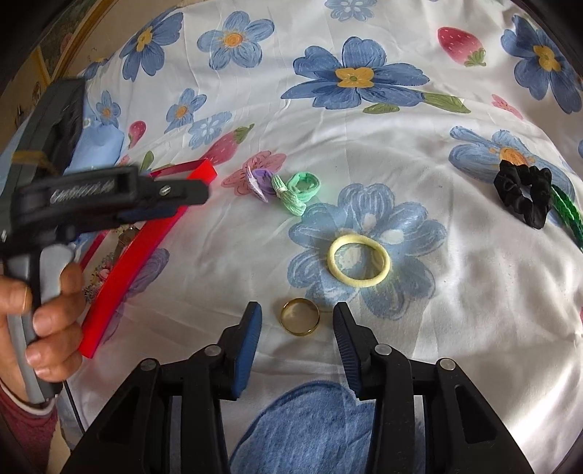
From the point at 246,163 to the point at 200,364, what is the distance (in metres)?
0.24

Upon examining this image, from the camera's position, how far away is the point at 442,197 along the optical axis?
0.447 feet

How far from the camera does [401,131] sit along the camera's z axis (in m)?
0.20

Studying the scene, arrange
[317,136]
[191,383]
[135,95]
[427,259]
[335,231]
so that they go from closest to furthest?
[191,383]
[427,259]
[335,231]
[317,136]
[135,95]

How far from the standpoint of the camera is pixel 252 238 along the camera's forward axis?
0.17 metres

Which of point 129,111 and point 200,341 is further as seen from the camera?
point 129,111

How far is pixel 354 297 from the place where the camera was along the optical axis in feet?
0.40

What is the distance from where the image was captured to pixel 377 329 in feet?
0.35

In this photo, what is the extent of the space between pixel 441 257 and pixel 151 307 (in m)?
0.22

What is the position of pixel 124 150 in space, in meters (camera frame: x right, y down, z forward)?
(-0.580, -0.334, 0.537)

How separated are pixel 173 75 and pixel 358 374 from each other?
0.67m

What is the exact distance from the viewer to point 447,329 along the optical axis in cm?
9.1

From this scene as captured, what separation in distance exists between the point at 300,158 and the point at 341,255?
4.95 inches

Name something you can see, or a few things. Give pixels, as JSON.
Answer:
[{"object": "purple hair tie", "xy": [261, 179]}, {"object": "black scrunchie", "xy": [525, 193]}, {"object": "green hair tie", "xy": [299, 191]}, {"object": "pale yellow hair tie", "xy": [359, 264]}, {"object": "gold ring", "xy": [300, 316]}]

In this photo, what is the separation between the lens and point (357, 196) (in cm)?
16.5

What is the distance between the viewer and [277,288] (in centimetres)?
13.9

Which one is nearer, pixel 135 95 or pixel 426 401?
pixel 426 401

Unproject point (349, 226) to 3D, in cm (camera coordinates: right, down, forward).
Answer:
(3.7, -1.6, 15.3)
